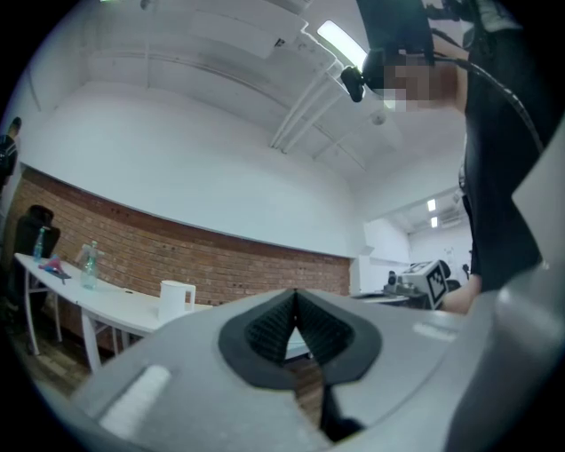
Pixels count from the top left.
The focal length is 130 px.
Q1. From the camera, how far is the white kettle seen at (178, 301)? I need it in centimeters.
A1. Approximately 55.7 centimeters.

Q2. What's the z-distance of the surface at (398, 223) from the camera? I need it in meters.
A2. Somewhere near 3.662 meters.

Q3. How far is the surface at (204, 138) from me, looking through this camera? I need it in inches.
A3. It's roughly 46.2 inches from the lens.

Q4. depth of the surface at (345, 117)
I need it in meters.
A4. Estimated at 1.359 meters.

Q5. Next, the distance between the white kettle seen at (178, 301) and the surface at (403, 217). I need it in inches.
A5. About 204.6 inches, straight-line.

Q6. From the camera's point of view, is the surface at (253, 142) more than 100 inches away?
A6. Nope.

